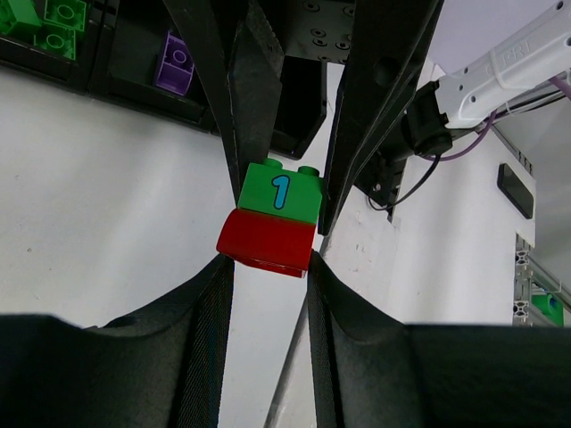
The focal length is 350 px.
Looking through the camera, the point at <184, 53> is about 35.9cm away.
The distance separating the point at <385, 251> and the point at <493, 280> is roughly 33.5cm.
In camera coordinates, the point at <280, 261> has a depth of 11.9cm.
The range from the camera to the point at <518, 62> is 34.9cm.
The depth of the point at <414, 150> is 49.9cm.
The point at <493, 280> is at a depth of 71.8cm.
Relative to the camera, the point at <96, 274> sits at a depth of 31.5cm.
